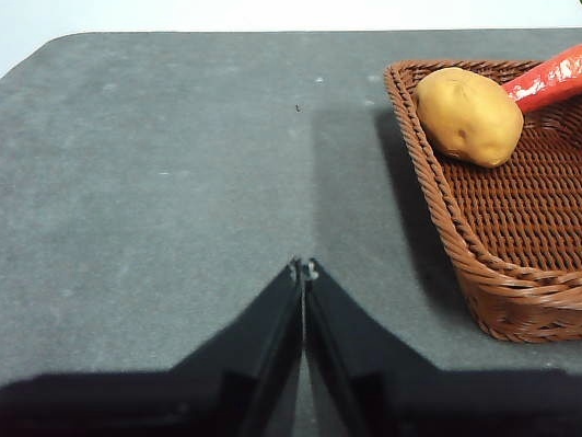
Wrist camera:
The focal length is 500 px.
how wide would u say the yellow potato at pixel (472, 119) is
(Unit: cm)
Around 8 centimeters across.
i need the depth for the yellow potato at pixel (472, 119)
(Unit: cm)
That's 36 centimeters.
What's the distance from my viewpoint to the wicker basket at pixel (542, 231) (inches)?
I'd say 13 inches.
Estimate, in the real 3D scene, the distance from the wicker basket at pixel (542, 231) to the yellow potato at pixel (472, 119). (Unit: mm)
The distance is about 90 millimeters.
